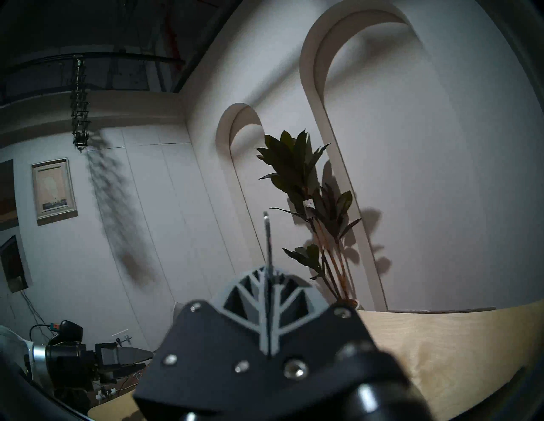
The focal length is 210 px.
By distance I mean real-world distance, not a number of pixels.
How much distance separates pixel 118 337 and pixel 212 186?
1901mm

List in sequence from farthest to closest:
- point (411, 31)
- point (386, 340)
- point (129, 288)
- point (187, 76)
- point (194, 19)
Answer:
point (194, 19)
point (187, 76)
point (129, 288)
point (411, 31)
point (386, 340)

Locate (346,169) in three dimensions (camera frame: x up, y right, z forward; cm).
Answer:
(31.3, 59.0, 155.3)

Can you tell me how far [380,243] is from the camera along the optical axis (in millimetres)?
1484

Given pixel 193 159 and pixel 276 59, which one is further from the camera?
pixel 193 159

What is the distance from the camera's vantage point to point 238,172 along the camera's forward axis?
2486 millimetres

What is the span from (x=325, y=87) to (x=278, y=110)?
1.318 ft

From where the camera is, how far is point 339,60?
1.379 metres

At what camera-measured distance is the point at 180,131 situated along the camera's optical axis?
8.506 ft

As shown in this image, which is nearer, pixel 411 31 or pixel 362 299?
pixel 411 31

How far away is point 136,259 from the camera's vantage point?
1.984 m

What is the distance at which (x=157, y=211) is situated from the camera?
7.284 ft

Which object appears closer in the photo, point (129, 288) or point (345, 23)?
point (345, 23)

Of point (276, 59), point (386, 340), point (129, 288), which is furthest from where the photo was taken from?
point (129, 288)

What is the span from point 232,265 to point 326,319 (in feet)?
9.041

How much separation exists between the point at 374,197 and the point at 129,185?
7.686ft

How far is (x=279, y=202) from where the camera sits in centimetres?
209.9

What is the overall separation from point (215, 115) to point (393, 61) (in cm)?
175.7

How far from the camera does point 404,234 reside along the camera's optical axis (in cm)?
135.3

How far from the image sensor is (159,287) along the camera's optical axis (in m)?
2.073

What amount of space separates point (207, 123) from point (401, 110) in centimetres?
197.9

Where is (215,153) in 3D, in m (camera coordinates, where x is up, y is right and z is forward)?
(0.661, -0.622, 2.370)

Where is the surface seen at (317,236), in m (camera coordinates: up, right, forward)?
(-0.189, 0.350, 1.477)
